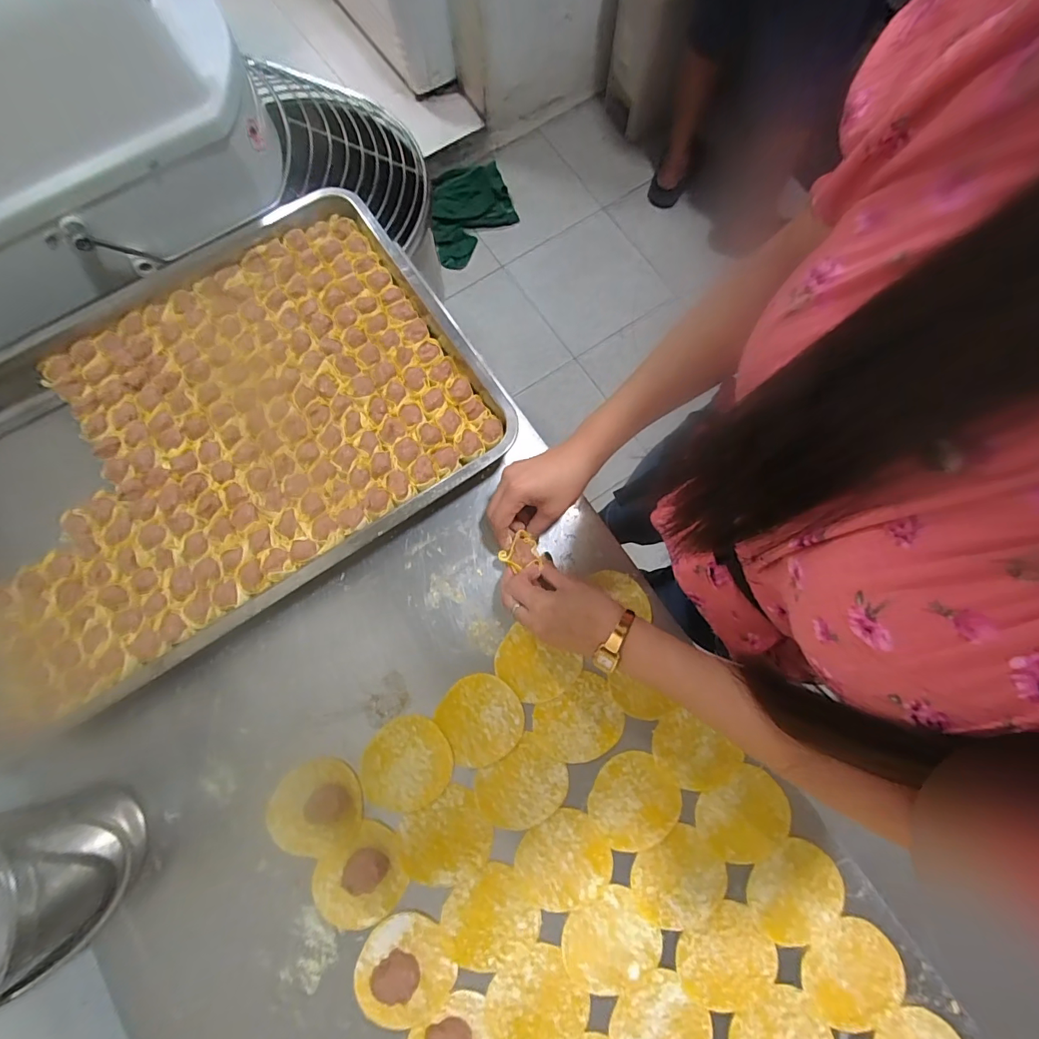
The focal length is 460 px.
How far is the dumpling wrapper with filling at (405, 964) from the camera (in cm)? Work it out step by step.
Edges: (405, 911), (405, 1031)
Actual size ≈ 10.4 cm
Apparent size = 1031 − 911 = 120 px
Distance from the camera = focal length × actual size ÷ apparent size = 460 × 10.4 ÷ 120 = 39.9 cm
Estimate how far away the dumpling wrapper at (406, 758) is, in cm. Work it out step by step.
Edges: (406, 715), (406, 812)
Actual size ≈ 9.3 cm
Apparent size = 812 − 715 = 97 px
Distance from the camera = focal length × actual size ÷ apparent size = 460 × 9.3 ÷ 97 = 44.1 cm
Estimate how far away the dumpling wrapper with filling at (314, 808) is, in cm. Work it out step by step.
Edges: (316, 758), (316, 859)
Actual size ≈ 9.4 cm
Apparent size = 859 − 758 = 101 px
Distance from the camera = focal length × actual size ÷ apparent size = 460 × 9.4 ÷ 101 = 42.8 cm
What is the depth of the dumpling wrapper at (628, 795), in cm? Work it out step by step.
Edges: (600, 768), (665, 837)
Actual size ≈ 9.0 cm
Apparent size = √((665 − 600)² + (837 − 768)²) = 95 px
Distance from the camera = focal length × actual size ÷ apparent size = 460 × 9.0 ÷ 95 = 43.6 cm
